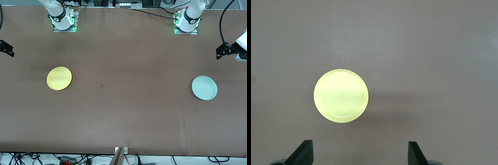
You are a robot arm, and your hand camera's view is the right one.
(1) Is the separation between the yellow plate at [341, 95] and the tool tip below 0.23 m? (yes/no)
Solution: No.
